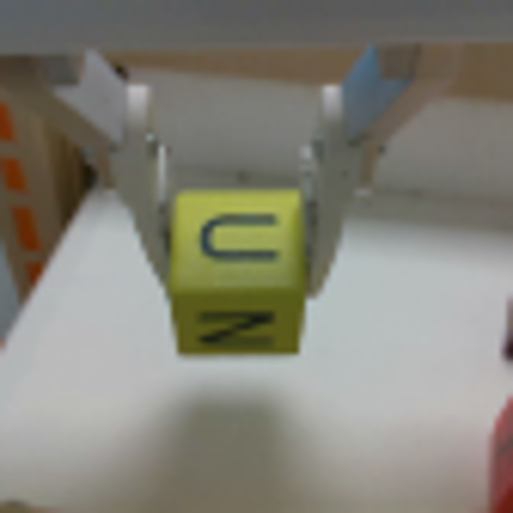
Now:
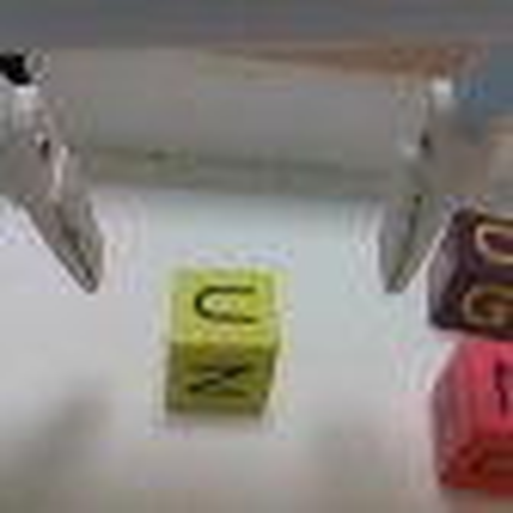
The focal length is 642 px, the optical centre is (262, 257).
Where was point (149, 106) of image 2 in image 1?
[234, 128]
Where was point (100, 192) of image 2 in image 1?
hidden
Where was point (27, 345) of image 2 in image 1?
[103, 348]
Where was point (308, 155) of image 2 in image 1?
[391, 176]
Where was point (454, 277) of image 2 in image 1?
out of view
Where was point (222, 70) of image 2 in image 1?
[304, 92]
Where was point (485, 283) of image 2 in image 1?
out of view
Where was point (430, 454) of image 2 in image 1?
[486, 491]
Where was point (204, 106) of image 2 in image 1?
[286, 127]
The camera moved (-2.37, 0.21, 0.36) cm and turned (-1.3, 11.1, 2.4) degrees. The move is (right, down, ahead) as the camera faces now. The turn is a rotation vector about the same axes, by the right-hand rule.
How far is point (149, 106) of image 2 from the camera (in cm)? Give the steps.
Same point in image 1: (234, 128)
Lens distortion: small
With the camera's turn undone = (234, 128) rotated by (1.3, -11.1, -2.4) degrees = (100, 113)
Parallax in x = 100 − 149 = -49 px
Pixels from centre = 100 − 262 = -162 px
Depth = (focal length × move right − pixels from centre × move ahead) / parallax = (642 × (-2.37) − (-162) × 0.36) / (-49) = (-1521.54 − (-58.32)) / (-49) = -1463.22 / (-49) = 29.9 cm
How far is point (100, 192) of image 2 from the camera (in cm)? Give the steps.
Same point in image 1: hidden, so can't triangulate
Depth ≈ 29.5 cm
